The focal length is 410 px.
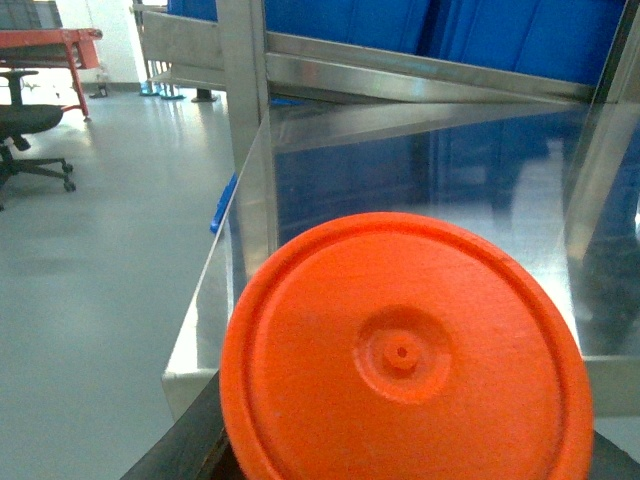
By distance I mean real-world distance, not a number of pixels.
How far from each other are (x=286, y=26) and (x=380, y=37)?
170 millimetres

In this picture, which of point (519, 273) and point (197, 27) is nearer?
point (519, 273)

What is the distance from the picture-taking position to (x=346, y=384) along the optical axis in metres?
0.063

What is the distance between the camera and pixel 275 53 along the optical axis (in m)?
0.627

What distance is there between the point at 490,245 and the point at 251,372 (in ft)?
0.143

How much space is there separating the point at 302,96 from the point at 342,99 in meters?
0.067

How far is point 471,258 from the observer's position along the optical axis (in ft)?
0.211

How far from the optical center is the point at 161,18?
2.023 feet

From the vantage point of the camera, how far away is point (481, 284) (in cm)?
6.4

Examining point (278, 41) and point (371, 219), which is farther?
point (278, 41)

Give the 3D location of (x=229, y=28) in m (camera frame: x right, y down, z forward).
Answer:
(-0.140, -0.322, 0.583)

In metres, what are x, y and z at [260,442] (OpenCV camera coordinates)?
(-0.010, 0.029, 0.060)

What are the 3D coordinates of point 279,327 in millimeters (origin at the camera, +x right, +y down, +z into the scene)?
(-7, 12, 64)

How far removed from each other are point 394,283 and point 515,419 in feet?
0.090

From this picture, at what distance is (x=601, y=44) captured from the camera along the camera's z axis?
2.305 ft

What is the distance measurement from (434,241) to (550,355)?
0.025 metres

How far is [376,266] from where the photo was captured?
0.208 ft

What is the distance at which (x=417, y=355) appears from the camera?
0.063 m

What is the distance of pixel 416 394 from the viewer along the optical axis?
6.3cm

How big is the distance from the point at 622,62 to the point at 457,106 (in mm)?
280

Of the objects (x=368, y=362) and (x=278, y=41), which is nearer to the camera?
(x=368, y=362)
